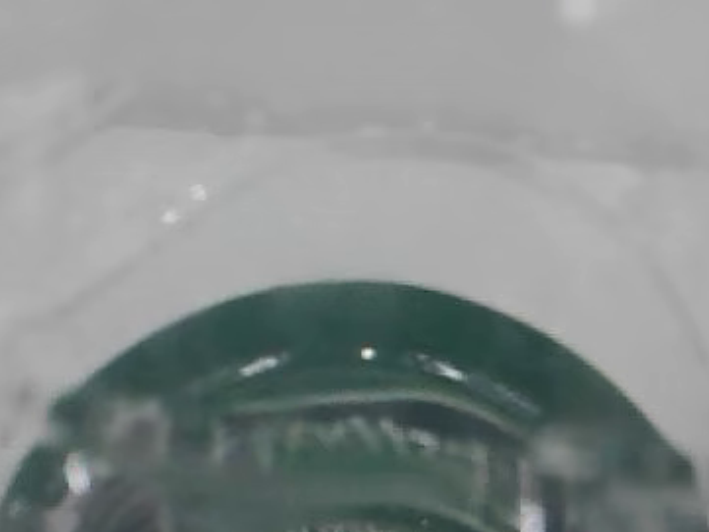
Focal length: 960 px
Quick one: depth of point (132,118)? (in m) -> 0.337 meters
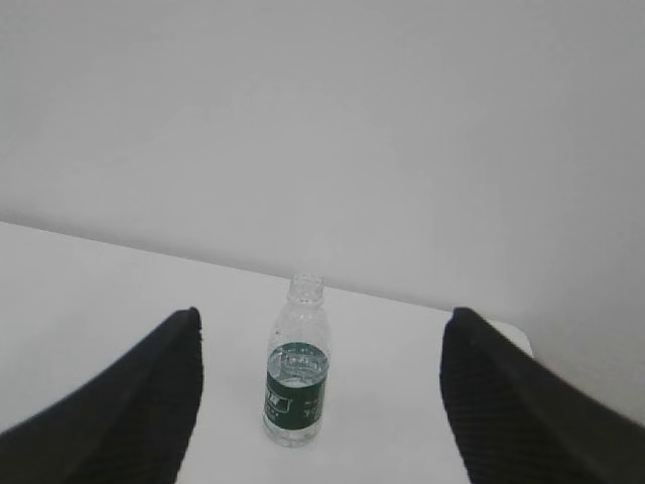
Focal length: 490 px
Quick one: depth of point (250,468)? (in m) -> 0.446 meters
